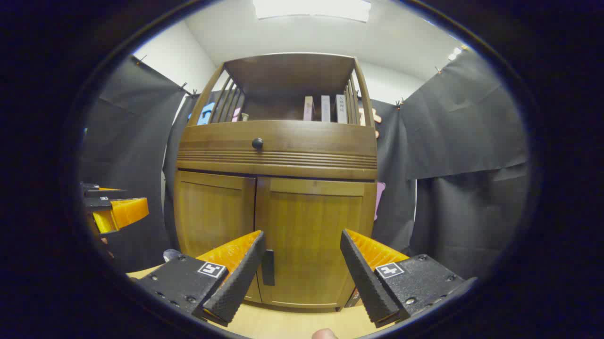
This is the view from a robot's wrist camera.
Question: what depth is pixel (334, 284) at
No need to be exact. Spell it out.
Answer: twenty-nine centimetres

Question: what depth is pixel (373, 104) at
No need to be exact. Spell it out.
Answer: one hundred seven centimetres

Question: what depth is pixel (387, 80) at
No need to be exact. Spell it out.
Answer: one hundred eleven centimetres

